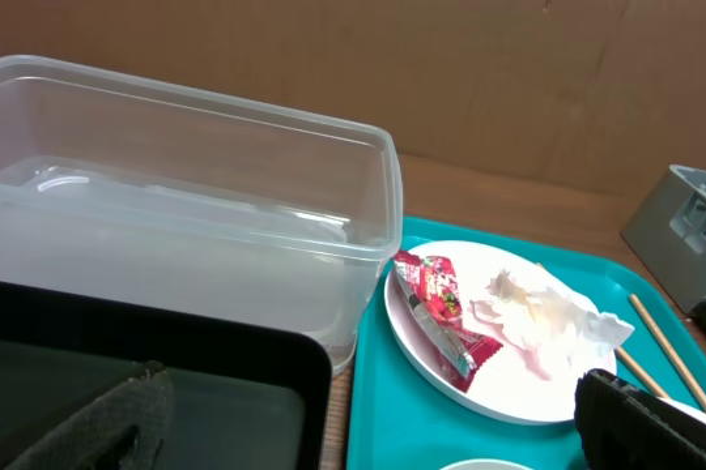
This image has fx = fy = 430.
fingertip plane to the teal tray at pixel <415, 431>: 112 mm
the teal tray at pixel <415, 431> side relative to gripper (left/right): right
